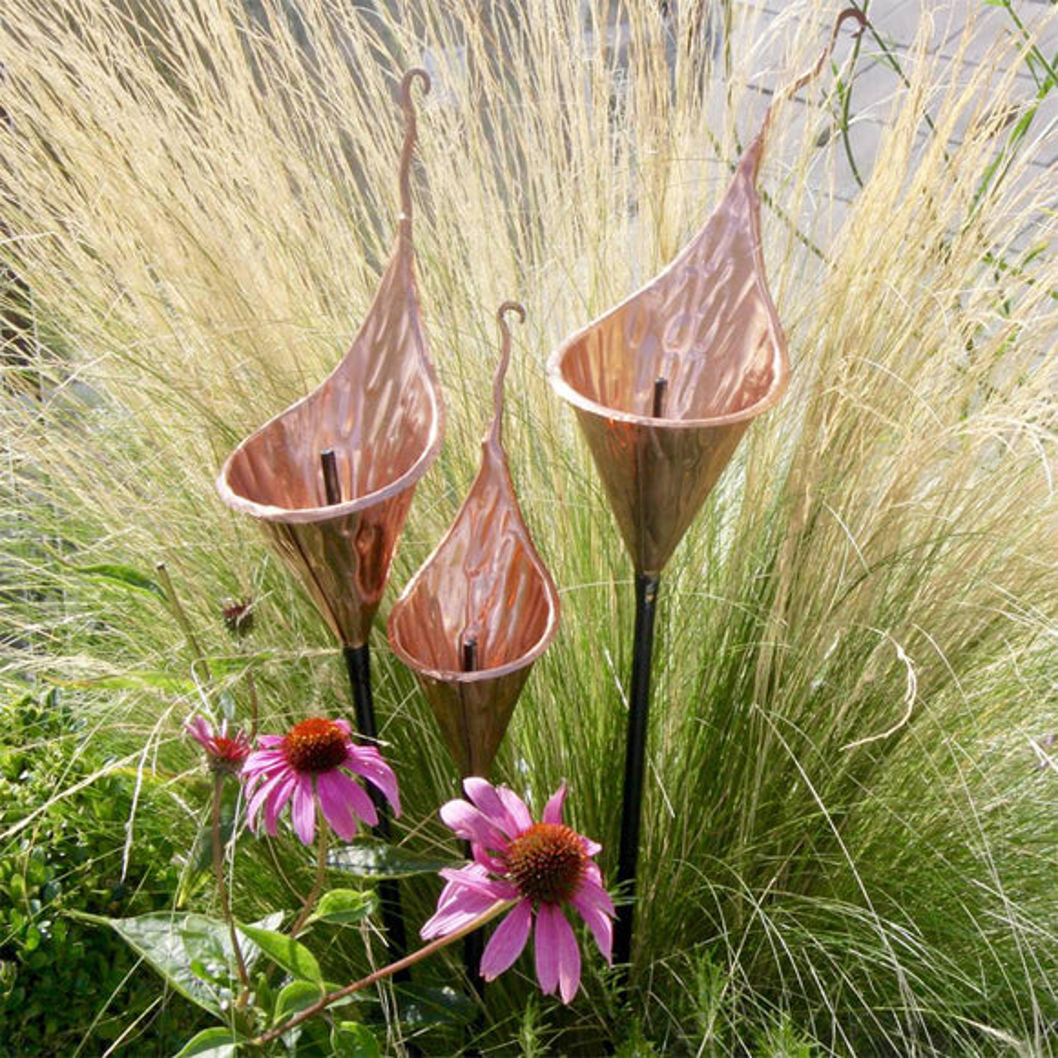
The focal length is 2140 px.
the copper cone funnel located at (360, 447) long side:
10.8 inches
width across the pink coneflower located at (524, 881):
3.9 inches
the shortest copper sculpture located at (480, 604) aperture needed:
3.1 inches
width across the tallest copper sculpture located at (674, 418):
3.9 inches
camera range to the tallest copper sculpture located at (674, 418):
43.5 inches
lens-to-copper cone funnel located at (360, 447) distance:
42.5 inches
